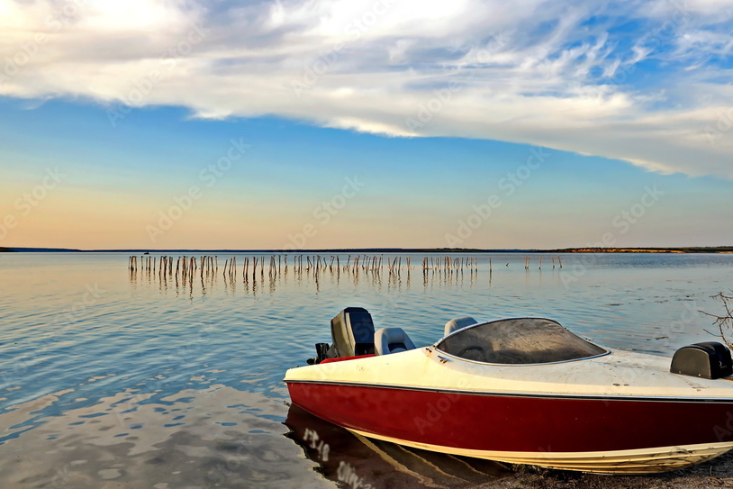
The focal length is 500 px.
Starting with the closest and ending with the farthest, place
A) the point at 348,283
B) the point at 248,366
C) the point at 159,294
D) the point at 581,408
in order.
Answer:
1. the point at 581,408
2. the point at 248,366
3. the point at 159,294
4. the point at 348,283

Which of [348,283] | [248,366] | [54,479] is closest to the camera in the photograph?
[54,479]

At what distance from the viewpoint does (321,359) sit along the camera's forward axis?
840 cm

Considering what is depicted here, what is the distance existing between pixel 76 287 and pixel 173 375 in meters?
27.7

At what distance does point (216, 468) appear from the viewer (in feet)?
20.8

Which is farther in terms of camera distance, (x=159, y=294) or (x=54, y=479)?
(x=159, y=294)

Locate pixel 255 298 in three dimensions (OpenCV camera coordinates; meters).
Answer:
(-6.35, 3.11, 29.33)

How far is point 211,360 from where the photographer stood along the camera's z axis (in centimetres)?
1252

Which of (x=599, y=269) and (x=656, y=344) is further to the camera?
(x=599, y=269)

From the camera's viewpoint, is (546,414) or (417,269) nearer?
(546,414)

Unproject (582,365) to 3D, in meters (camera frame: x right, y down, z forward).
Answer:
(2.20, 1.23, 5.01)

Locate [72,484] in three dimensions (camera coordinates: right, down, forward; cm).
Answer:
(-330, 271, 594)

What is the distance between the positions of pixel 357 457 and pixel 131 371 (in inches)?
274

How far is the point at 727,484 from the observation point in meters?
4.31

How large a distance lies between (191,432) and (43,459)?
1.77 metres

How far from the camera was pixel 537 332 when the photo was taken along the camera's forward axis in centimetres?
564

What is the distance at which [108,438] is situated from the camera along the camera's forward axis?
739 cm

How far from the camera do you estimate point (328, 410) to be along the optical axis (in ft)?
24.0

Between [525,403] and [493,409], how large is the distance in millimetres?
392

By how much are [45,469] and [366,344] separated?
4.25 metres

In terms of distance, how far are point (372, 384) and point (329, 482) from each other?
3.95 feet

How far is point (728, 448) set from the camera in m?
4.17

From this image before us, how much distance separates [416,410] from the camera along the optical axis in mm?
5844
